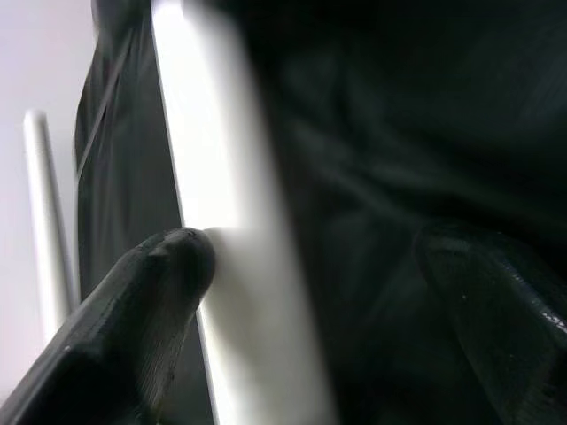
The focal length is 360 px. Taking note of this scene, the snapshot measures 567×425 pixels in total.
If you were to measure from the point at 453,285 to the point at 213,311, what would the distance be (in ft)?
0.209

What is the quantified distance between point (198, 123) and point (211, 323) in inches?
2.59

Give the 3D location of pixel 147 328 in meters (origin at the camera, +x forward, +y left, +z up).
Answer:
(0.065, 0.025, -0.021)

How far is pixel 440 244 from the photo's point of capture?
0.087 meters

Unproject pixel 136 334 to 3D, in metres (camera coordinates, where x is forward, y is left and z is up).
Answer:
(0.062, 0.026, -0.021)

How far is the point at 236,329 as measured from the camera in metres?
0.103

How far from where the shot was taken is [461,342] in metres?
0.085

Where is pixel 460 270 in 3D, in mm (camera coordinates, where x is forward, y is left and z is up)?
(79, -38, -13)

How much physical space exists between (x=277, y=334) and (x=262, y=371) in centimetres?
1.1

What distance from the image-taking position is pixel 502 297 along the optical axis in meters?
0.066

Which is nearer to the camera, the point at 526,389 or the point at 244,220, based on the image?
the point at 526,389

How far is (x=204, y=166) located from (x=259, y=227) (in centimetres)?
2.8

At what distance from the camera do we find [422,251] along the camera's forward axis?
9.5 centimetres

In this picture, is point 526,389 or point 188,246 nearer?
point 526,389

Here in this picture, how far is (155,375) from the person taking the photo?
0.221 feet

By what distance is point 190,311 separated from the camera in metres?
0.086

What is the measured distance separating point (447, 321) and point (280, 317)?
1.79 inches

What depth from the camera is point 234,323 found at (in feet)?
0.337

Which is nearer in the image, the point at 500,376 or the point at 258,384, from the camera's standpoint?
the point at 500,376

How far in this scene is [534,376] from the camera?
6.2cm

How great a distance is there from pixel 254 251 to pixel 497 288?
6.5 centimetres
